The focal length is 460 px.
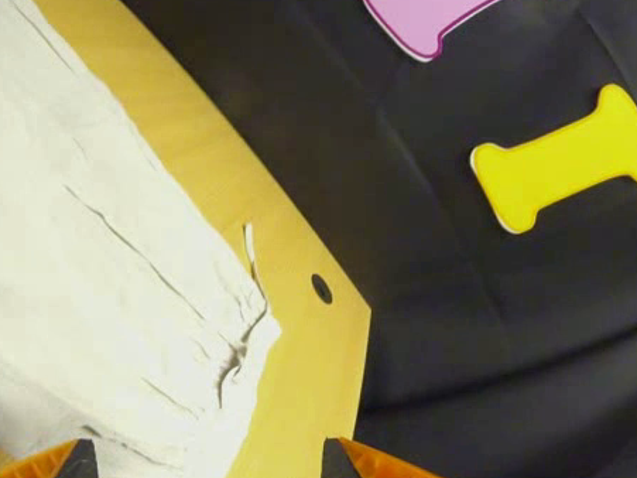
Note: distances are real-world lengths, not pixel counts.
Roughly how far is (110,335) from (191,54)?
58.7 centimetres

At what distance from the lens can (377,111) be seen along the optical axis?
642 mm

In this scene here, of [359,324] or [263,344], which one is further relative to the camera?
[359,324]

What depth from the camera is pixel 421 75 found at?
1.958 ft

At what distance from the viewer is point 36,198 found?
27.7 centimetres

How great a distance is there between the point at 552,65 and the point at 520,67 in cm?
5.3

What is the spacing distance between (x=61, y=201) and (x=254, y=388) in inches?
9.58

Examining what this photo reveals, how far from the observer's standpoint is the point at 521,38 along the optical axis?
0.533 metres

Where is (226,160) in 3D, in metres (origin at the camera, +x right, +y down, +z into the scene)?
(-0.128, -0.127, 0.623)

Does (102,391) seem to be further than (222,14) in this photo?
No

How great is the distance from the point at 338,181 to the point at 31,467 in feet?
2.165

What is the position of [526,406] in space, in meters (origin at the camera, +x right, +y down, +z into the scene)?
(0.389, 0.323, 0.697)

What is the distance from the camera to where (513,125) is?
0.599 m

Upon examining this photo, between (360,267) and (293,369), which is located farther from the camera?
(360,267)

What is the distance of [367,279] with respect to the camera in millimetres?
802

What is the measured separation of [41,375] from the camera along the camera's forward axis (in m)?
0.210

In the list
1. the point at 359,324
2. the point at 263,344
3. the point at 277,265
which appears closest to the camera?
the point at 263,344

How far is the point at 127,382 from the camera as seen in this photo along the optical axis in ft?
0.864

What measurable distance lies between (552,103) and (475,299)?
385mm

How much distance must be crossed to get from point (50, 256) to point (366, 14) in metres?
0.547

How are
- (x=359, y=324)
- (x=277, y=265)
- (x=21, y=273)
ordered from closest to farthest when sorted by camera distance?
(x=21, y=273)
(x=277, y=265)
(x=359, y=324)

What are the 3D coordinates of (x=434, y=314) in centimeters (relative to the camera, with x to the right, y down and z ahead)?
(21.6, 15.1, 79.5)

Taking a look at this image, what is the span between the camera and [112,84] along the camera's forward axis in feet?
1.571
